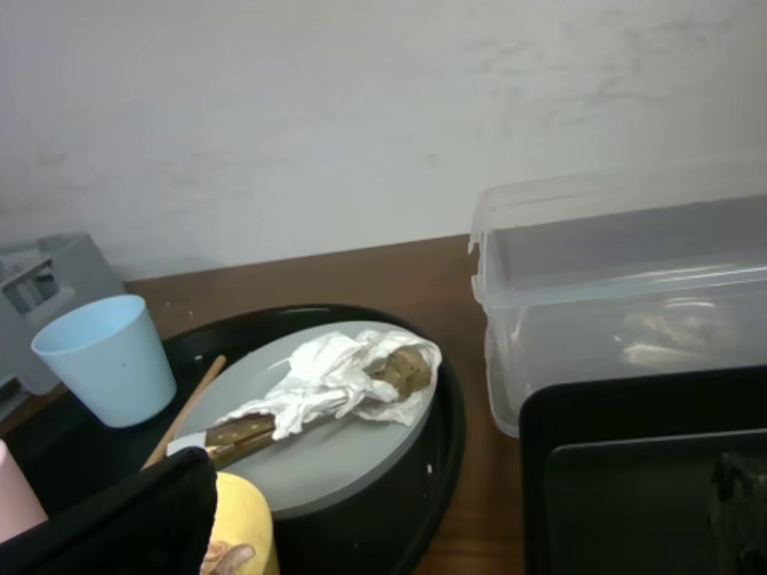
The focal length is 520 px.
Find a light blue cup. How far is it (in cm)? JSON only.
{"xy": [99, 344], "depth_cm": 35.9}
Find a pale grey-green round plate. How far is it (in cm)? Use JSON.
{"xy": [326, 462], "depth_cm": 33.5}
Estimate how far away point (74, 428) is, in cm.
41.7
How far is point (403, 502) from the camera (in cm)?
29.9
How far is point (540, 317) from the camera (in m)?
0.279
